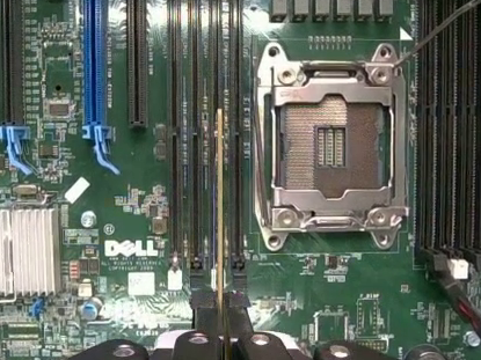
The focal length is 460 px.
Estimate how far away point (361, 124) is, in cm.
22.7
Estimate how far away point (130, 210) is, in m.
0.230
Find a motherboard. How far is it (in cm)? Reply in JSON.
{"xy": [205, 111], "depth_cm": 22.7}
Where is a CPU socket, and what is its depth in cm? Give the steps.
Position in the image: (327, 117)
Endpoints: (329, 60), (330, 231)
Size in the image = √((330 − 329)² + (231 − 60)²) = 171 px
True size ≈ 8.4 cm
Distance from the camera = focal length × true size ÷ size in the image = 460 × 8.4 ÷ 171 = 22.6 cm
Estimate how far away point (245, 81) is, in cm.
22.8
